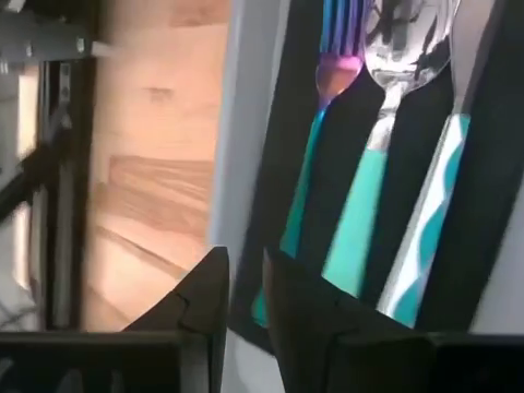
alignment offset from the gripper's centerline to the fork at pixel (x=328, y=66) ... 2 inches to the right, then 2 inches up
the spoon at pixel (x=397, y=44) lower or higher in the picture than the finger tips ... Higher
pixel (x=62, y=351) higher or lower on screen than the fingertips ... Lower
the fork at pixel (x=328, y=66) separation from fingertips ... 5 inches
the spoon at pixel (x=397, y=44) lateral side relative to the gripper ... Right
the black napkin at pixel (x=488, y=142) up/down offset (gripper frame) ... 1 inch up
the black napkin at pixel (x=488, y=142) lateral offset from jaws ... 4 inches to the right
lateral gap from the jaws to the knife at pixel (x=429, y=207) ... 3 inches to the right
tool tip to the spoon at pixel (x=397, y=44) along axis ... 3 inches
